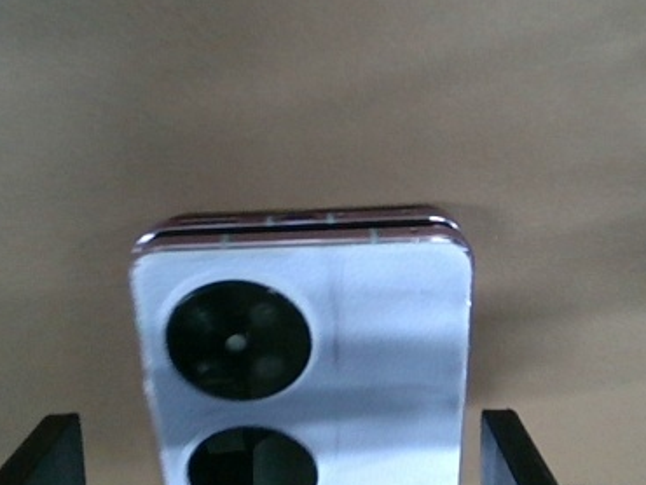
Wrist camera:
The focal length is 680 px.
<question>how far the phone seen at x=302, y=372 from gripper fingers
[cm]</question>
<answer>2.1</answer>
